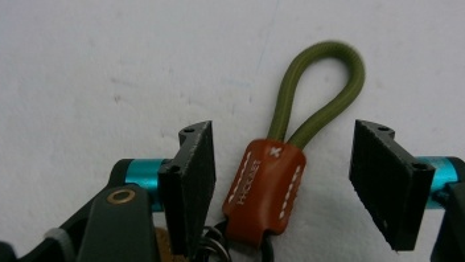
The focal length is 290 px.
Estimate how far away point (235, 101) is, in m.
0.13
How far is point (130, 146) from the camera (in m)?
0.12
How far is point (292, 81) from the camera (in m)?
0.13
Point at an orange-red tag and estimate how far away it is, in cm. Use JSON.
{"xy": [264, 187], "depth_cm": 9.9}
